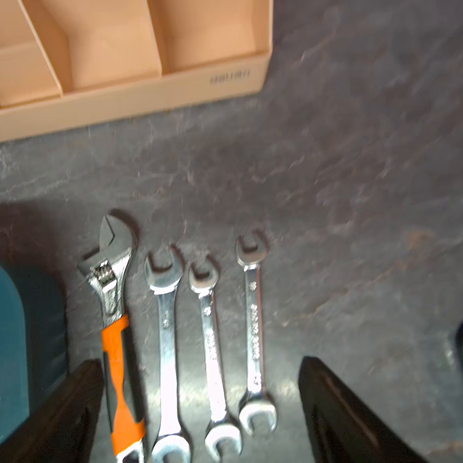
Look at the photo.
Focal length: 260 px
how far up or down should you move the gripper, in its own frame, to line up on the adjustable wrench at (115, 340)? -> You'd move 8.9 centimeters down.
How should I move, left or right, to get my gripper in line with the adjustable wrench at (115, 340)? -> Should be left.
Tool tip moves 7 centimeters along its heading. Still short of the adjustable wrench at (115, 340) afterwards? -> Yes
